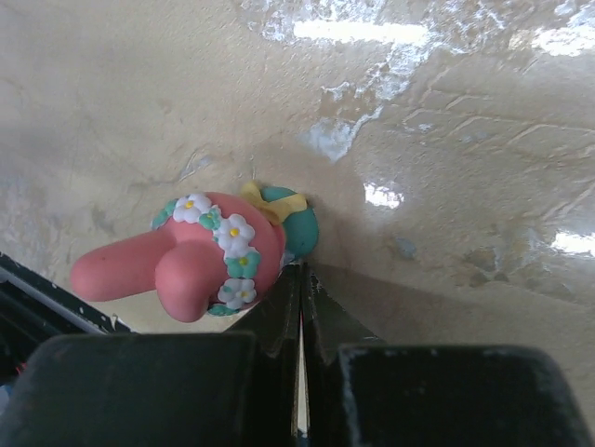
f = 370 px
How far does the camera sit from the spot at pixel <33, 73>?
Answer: About 8.5 inches.
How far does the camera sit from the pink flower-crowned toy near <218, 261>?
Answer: About 4.1 inches.
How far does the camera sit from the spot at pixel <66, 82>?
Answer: About 8.0 inches.
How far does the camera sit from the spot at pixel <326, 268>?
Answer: About 5.8 inches.
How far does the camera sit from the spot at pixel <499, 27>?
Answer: About 3.9 inches.
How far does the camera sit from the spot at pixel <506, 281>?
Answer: About 4.5 inches.
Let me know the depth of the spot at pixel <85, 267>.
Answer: About 3.5 inches.
